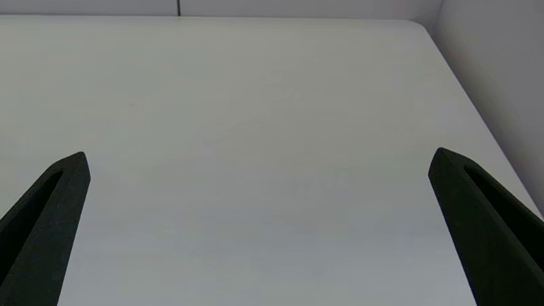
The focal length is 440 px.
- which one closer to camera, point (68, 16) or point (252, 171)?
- Point (252, 171).
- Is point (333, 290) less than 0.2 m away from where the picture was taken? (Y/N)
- N.
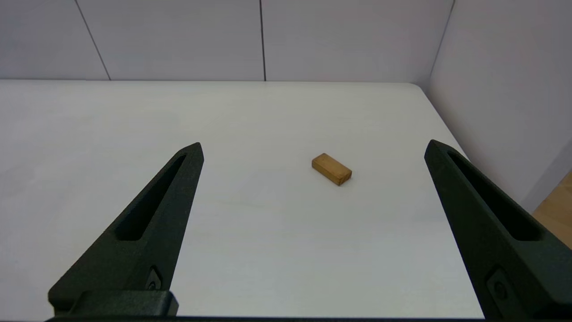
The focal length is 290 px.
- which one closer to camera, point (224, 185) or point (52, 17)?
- Point (224, 185).
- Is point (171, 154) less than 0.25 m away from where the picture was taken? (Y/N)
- N.
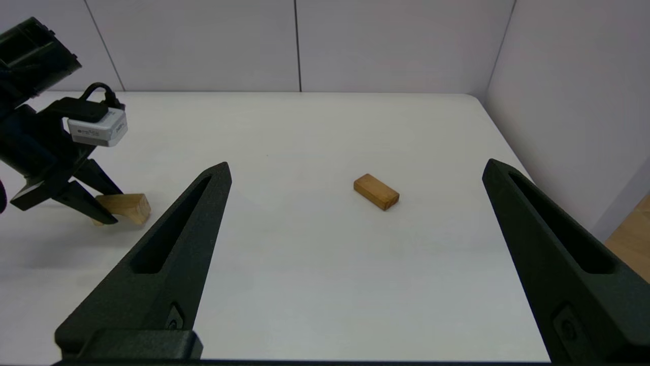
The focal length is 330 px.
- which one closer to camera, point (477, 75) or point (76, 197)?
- Point (76, 197).
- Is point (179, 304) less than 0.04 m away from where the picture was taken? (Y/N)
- N.
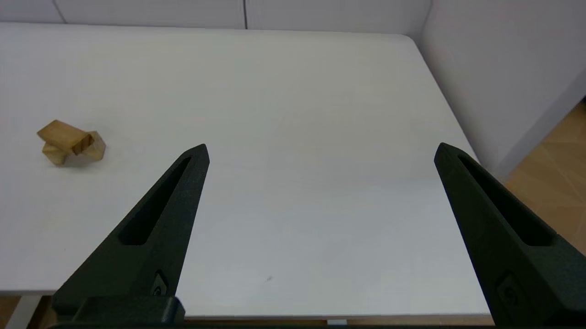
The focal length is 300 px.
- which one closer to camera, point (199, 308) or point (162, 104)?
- Point (199, 308).
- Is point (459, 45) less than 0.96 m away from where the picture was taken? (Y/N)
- Y.
